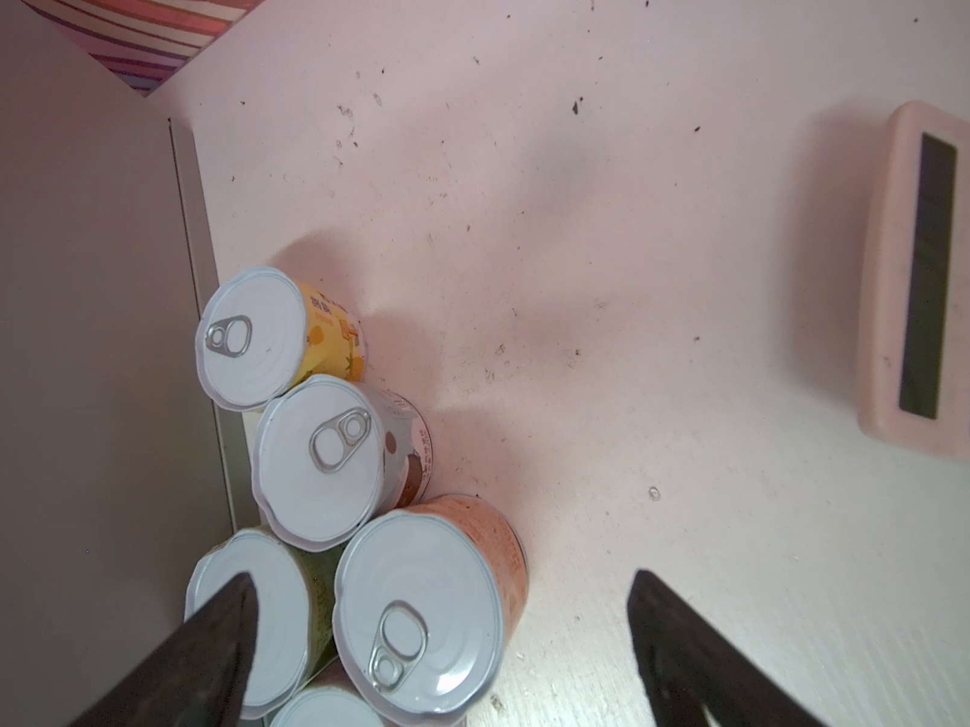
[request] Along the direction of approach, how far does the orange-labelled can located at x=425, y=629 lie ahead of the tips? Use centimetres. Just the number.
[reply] 3.8
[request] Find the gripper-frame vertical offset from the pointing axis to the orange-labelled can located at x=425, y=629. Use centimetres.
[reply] down: 7.3
